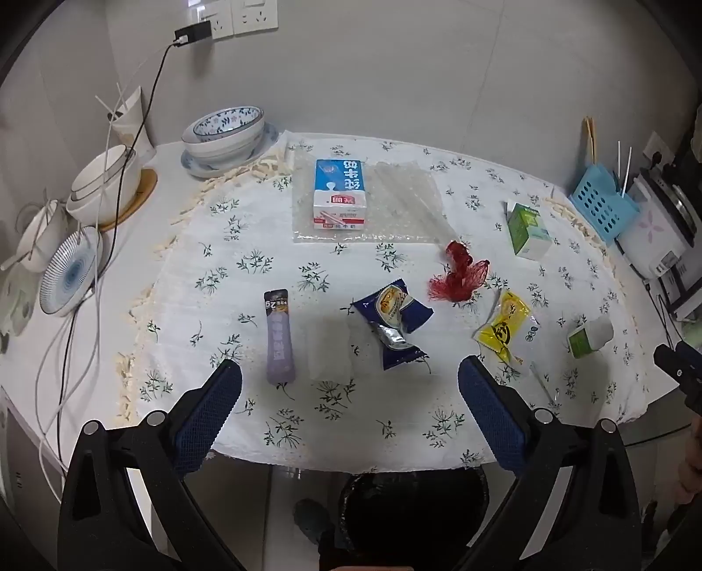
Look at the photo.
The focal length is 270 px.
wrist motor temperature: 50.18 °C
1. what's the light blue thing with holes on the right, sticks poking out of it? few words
a plastic utensil basket
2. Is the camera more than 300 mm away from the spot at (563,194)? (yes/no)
yes
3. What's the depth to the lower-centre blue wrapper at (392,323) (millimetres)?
285 mm
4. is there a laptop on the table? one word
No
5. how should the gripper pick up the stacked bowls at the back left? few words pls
gently, one at a time, keep level
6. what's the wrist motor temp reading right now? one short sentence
The wrist motor is at 50.18 °C.
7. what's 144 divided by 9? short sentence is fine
144 divided by 9 is 16.
